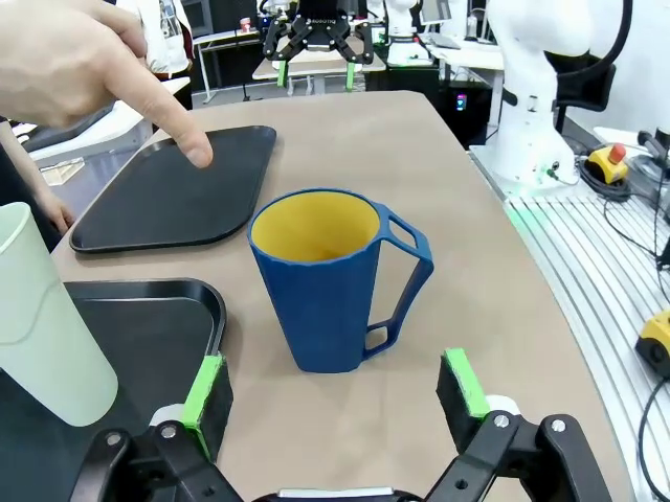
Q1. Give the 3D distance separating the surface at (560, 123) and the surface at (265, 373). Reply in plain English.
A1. Somewhere around 282.4 cm.

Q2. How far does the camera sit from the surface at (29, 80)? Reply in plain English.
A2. I'd say 13.2 cm.

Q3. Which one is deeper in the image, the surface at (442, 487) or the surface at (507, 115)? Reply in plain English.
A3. It's the surface at (507, 115).

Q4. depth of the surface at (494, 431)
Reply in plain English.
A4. Roughly 9.4 cm.

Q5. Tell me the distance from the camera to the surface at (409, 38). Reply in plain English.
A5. Somewhere near 162.5 cm.

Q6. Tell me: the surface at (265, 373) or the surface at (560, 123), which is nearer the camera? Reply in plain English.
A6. The surface at (265, 373) is closest.

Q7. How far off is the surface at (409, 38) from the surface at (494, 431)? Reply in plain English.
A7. ~193.0 cm

